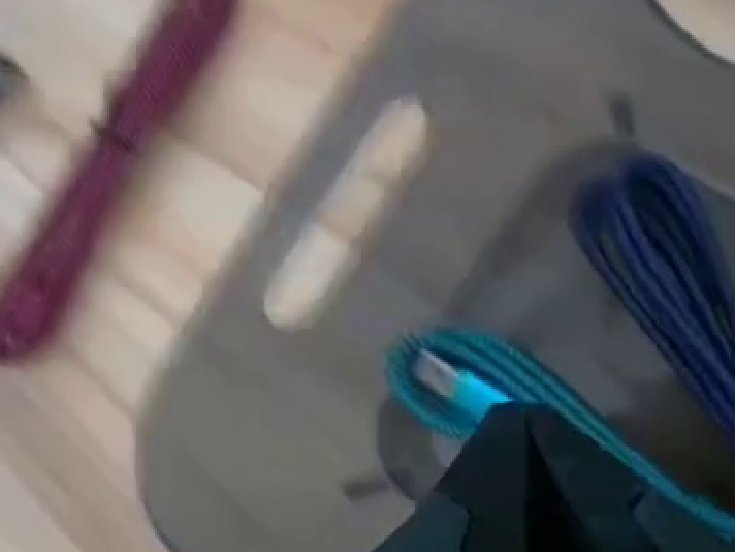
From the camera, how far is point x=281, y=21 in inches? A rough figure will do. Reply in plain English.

The camera sees point x=281, y=21 at a depth of 10 inches.

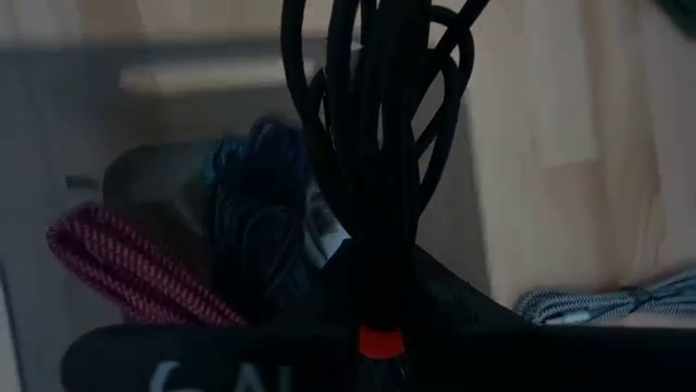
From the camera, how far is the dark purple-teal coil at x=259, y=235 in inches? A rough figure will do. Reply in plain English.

The camera sees the dark purple-teal coil at x=259, y=235 at a depth of 6 inches.

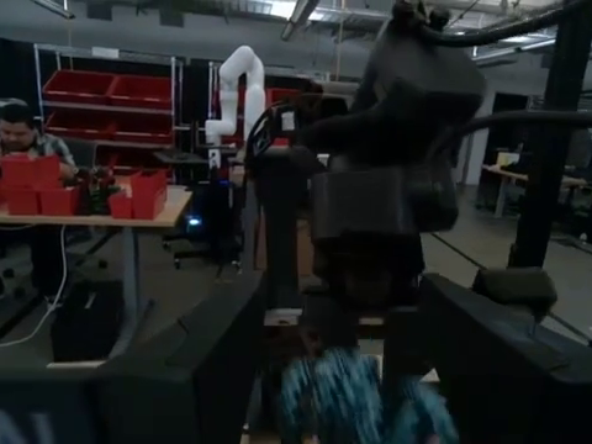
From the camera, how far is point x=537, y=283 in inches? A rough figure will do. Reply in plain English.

The camera sees point x=537, y=283 at a depth of 7 inches.

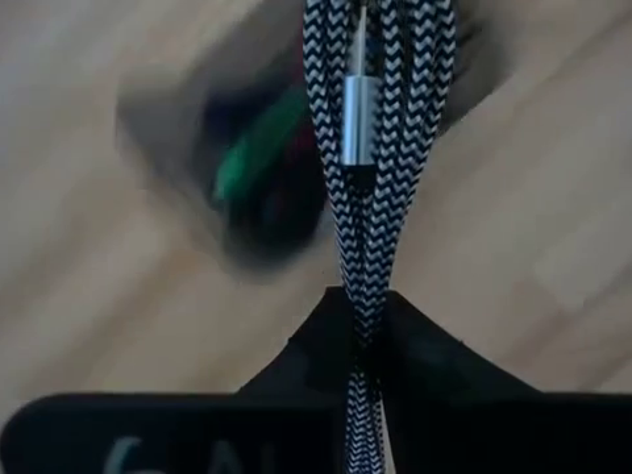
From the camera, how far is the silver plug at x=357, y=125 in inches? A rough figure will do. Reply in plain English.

The camera sees the silver plug at x=357, y=125 at a depth of 3 inches.

